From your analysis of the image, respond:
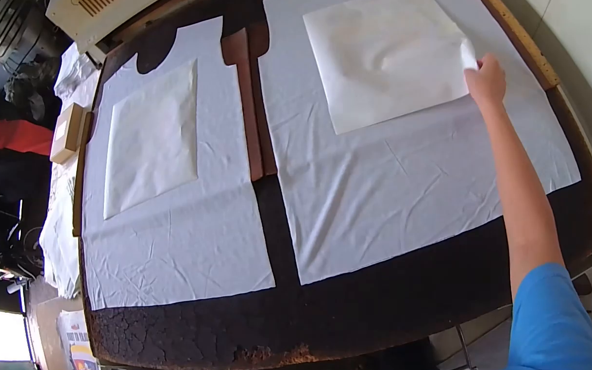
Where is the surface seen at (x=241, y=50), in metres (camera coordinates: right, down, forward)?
(-0.137, -0.318, 0.660)

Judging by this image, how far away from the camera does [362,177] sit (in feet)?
1.618

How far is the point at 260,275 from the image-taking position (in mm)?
502

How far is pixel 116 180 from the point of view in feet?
2.184

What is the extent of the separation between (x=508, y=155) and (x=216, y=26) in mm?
766

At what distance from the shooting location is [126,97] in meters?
0.760

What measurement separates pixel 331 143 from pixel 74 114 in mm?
1450

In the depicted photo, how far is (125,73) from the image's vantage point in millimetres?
811

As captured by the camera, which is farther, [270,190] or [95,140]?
[95,140]

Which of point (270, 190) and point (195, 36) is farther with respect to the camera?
point (195, 36)

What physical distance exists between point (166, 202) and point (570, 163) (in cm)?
81.5

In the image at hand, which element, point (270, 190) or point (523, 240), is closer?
point (523, 240)

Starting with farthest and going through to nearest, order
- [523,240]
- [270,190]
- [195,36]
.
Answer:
[195,36] → [270,190] → [523,240]

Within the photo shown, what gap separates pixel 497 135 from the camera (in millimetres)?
343

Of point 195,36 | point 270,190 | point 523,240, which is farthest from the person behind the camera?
point 195,36

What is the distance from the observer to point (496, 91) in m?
0.366

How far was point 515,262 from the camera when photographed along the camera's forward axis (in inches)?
10.75

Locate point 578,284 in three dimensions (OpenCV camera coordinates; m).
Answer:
(0.724, 0.281, 0.485)

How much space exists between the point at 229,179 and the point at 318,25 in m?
0.398

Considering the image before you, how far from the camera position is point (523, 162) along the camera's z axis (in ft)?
1.007

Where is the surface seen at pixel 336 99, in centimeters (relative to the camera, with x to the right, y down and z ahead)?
(7.3, -15.9, 54.0)

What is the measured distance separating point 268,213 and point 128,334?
0.457 meters

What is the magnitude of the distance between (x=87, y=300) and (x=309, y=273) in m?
0.631
